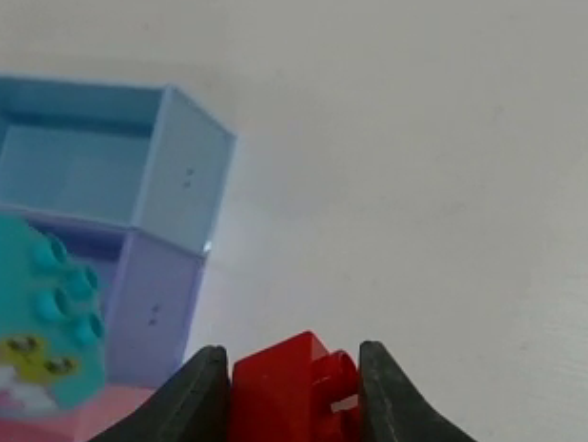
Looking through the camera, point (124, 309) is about 0.360 meters away.
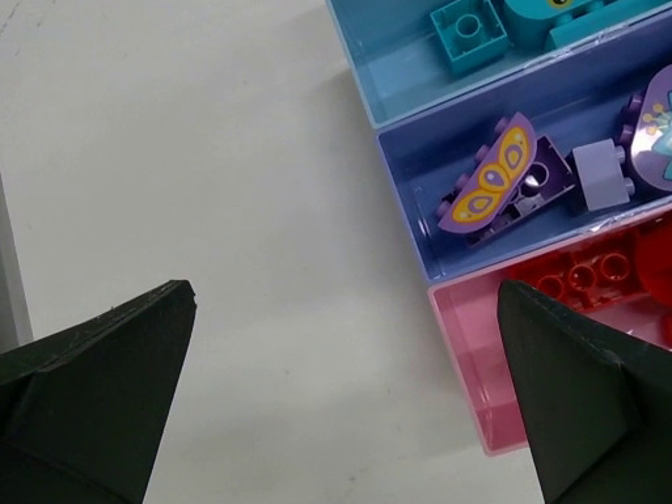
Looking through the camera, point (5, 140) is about 0.386 meters away.
